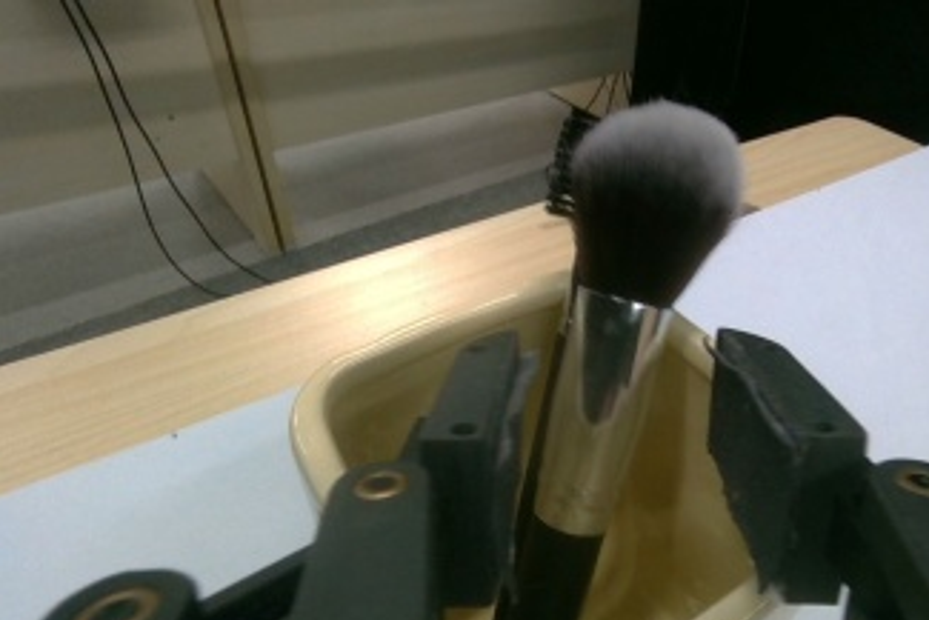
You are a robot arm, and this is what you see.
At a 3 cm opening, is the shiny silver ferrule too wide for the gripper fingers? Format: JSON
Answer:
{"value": false}
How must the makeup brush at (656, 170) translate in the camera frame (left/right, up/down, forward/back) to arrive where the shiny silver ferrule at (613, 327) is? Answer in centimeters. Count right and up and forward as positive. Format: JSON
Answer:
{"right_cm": -0.9, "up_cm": -2.8, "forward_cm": -1.2}
